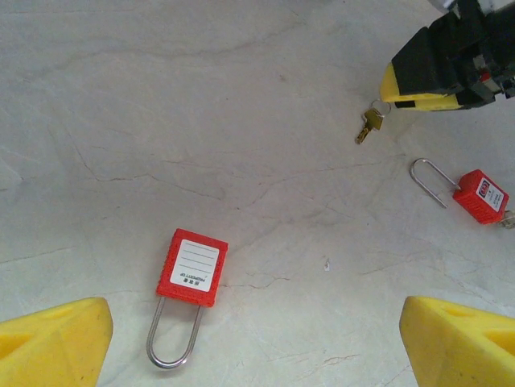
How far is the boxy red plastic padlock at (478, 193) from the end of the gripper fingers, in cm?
32.7 cm
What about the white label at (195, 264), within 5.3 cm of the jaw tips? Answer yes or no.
No
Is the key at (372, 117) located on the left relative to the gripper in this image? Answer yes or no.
No
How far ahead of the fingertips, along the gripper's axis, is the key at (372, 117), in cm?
26.9 cm
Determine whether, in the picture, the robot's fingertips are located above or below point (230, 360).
Above
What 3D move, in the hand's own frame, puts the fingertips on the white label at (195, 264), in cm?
3.9 cm left, then 6.3 cm down, then 10.2 cm forward
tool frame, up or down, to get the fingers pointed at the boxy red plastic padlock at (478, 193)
Down
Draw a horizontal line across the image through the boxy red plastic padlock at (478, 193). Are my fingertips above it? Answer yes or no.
No
